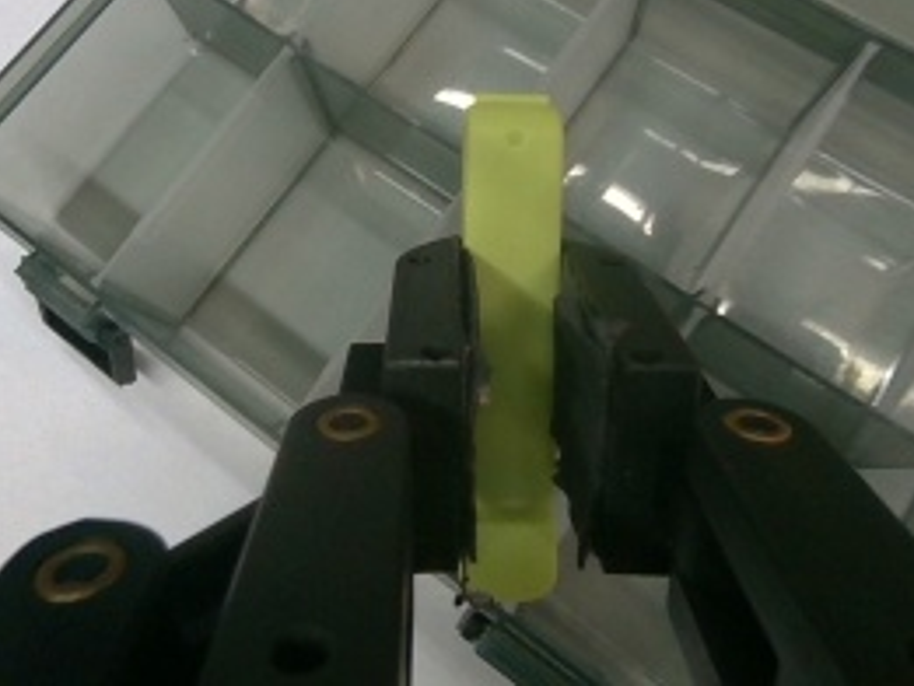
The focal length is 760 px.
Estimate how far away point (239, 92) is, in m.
0.198
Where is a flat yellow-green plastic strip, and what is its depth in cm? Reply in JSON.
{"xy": [516, 197], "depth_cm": 8.8}
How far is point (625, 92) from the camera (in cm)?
18.8
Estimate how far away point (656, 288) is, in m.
0.137
